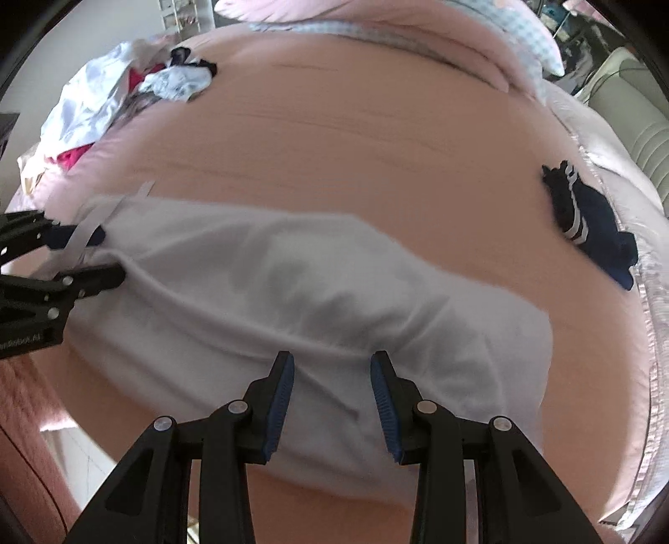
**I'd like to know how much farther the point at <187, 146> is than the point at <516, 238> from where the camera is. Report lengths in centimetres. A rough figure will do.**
It's 4 centimeters farther away.

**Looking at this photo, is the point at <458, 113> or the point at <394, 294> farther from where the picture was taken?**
The point at <458, 113> is further away.

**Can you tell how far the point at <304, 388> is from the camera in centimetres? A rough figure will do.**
About 12 centimeters.

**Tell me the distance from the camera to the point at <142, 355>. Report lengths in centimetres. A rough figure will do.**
The depth is 12 centimeters.

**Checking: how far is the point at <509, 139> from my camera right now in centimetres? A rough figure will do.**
That's 25 centimeters.

